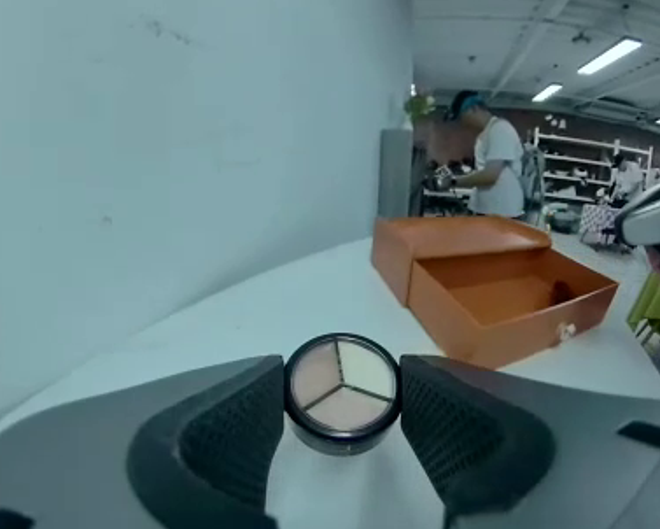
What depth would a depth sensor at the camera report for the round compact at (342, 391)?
about 104 millimeters
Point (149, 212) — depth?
about 246 millimeters
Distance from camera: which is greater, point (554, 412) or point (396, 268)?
point (396, 268)
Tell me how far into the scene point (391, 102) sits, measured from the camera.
about 1084 millimeters
